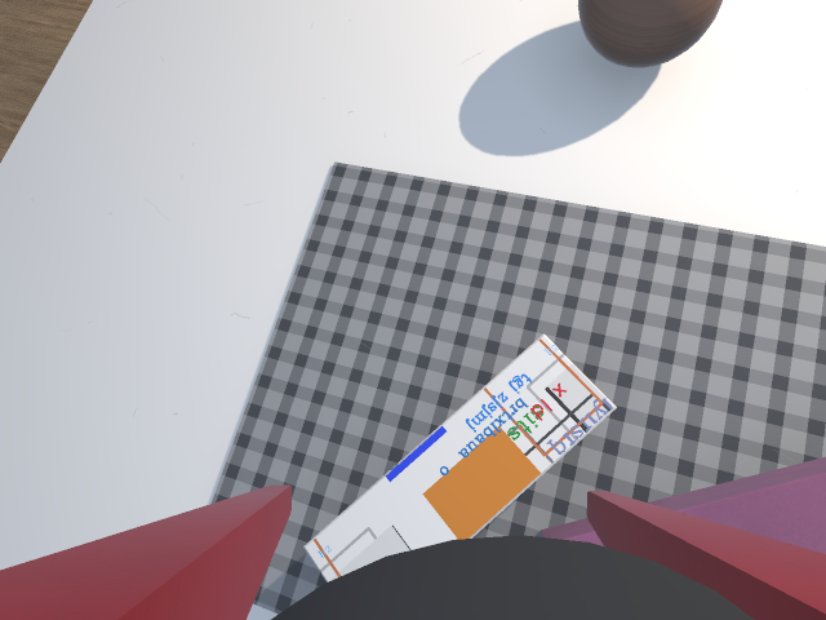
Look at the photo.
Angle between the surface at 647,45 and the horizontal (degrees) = 87
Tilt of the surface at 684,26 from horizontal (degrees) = 76
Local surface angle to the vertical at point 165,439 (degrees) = 90
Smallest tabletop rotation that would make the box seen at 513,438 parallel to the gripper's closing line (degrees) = 41
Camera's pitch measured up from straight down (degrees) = 20
